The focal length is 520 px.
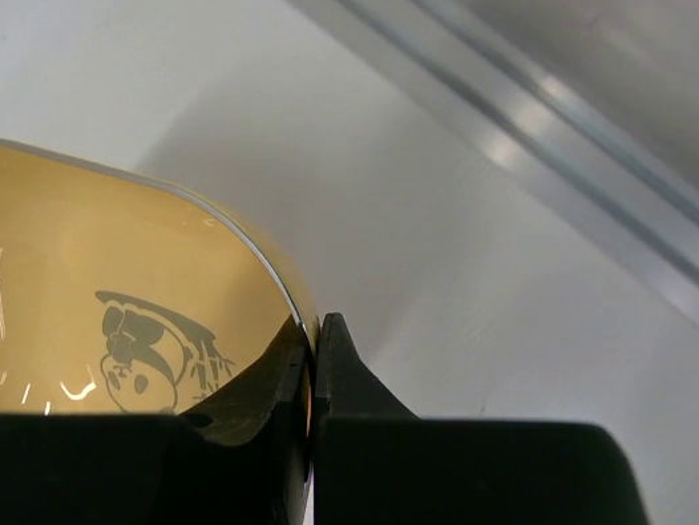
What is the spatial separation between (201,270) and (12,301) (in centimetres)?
7.2

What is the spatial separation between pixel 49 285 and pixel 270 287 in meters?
0.082

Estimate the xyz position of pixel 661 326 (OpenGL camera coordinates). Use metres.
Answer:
(0.174, -0.036, -0.293)

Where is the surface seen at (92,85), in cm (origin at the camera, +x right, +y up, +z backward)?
(-14.5, 9.9, -28.7)

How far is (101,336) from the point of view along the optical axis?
18.3 centimetres

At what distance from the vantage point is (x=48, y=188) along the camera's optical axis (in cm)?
16.6

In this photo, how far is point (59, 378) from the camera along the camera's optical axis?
0.617ft

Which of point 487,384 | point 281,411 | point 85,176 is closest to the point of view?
point 281,411

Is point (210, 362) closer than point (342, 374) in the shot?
No

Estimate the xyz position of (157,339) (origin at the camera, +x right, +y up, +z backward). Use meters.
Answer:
(-0.066, -0.027, -0.178)

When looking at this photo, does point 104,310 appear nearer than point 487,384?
Yes

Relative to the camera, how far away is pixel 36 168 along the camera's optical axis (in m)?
0.160

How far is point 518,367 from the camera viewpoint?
285mm

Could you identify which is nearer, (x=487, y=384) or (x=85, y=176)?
(x=85, y=176)

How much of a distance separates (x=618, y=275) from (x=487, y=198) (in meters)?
0.086

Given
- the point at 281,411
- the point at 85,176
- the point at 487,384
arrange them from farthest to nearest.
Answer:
the point at 487,384
the point at 85,176
the point at 281,411

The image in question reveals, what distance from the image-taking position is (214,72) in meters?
0.293

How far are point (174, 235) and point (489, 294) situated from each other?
0.182m

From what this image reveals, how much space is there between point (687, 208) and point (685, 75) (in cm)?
7.9

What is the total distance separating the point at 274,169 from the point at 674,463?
270 millimetres

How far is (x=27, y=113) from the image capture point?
0.926 feet

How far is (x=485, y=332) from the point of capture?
0.939ft

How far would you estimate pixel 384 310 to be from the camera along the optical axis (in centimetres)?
28.4
